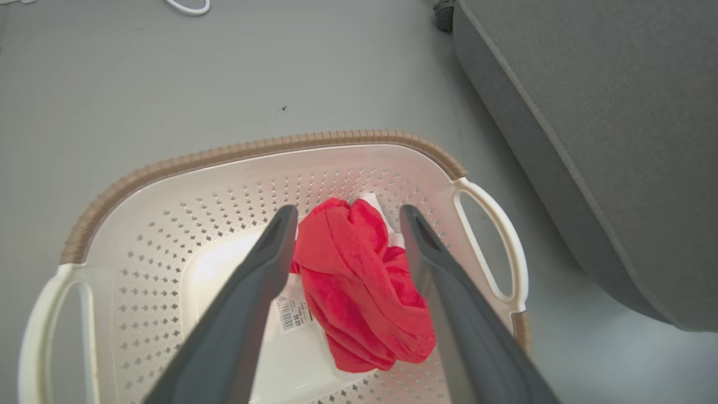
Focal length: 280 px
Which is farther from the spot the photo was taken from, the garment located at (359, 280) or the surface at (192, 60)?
surface at (192, 60)
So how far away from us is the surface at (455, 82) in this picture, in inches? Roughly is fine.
20
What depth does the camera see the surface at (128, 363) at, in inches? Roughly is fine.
7
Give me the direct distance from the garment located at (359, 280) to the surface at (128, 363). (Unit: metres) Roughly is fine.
0.17
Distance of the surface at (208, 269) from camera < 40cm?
yep
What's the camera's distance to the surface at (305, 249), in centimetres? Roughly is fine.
25
